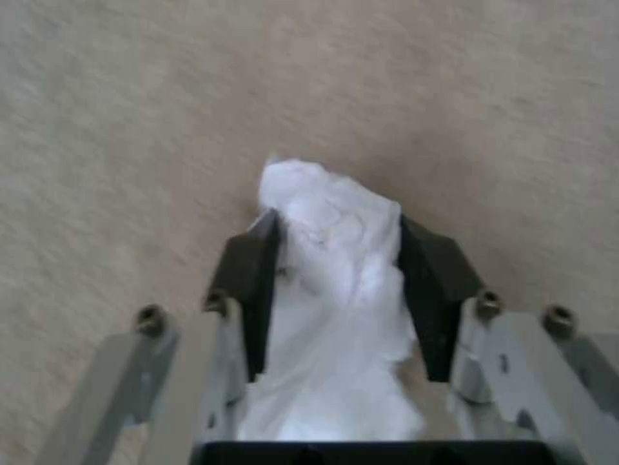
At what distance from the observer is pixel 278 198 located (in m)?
0.143

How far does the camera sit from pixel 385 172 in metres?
0.152

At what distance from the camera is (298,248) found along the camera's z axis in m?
0.129

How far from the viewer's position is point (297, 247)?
0.427 ft

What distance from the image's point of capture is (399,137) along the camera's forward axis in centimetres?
15.2

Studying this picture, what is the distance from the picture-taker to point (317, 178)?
0.488 ft

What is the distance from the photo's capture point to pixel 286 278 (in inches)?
5.16

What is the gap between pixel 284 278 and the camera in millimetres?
131
